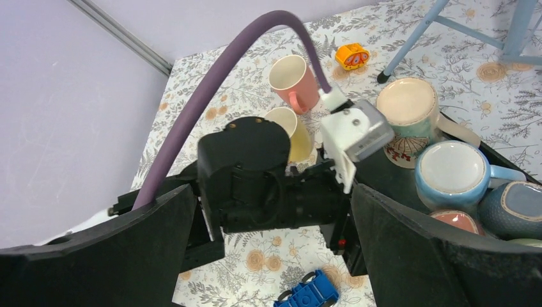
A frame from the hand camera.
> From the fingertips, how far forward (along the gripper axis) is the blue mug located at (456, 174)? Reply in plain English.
12.1 cm along the approach axis.
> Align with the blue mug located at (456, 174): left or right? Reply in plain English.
Pretty sure it's right.
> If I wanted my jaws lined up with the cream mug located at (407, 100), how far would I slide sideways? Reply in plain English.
Looks like 17.4 cm to the right.
